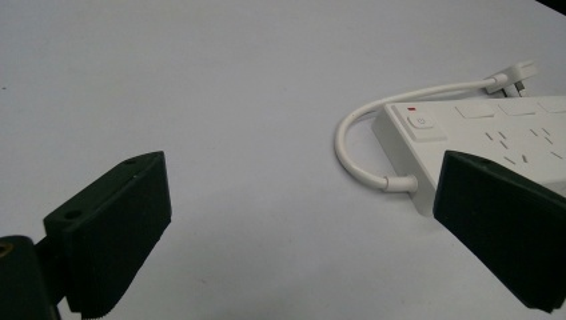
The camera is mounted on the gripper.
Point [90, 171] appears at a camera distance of 7.0 inches.
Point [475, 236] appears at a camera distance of 3.3 inches.
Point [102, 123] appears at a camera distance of 8.0 inches.
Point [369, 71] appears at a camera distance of 11.5 inches.
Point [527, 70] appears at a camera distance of 10.8 inches.
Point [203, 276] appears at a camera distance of 5.9 inches.
